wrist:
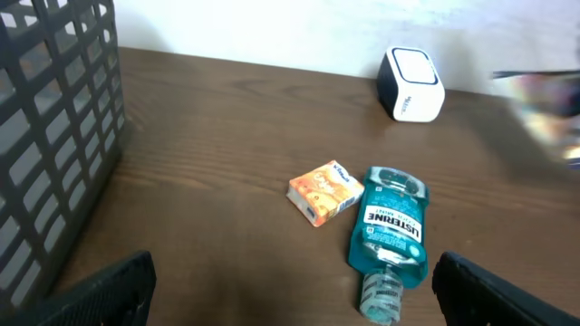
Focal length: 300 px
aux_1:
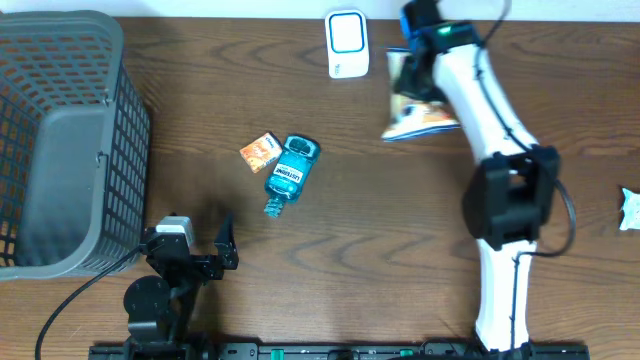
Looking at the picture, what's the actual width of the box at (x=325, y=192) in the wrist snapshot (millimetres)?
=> 73 millimetres
